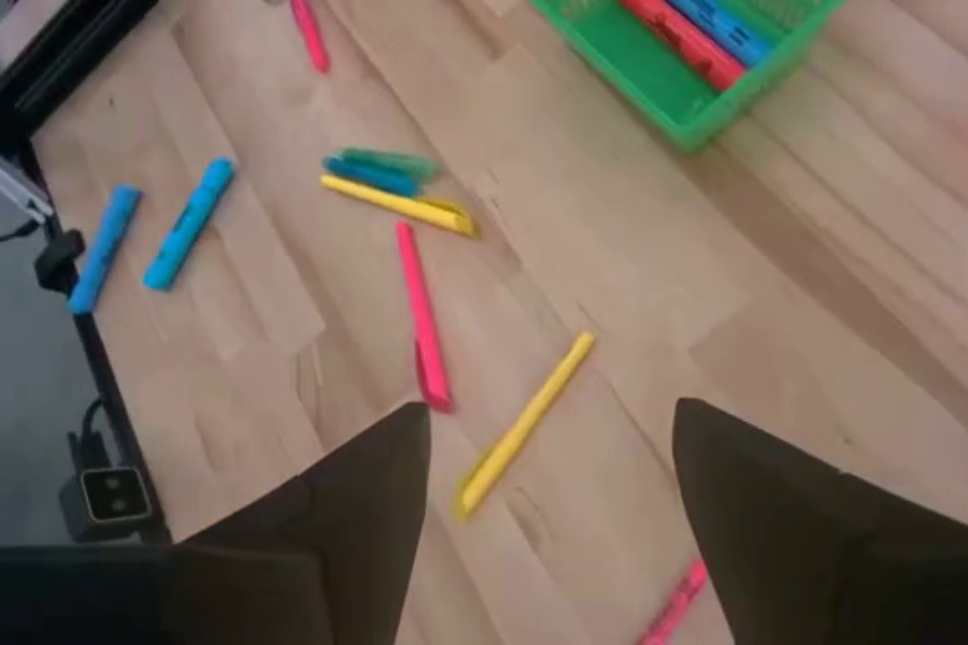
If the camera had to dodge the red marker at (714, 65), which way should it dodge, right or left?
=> left
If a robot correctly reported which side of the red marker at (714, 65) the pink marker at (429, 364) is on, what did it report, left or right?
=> left
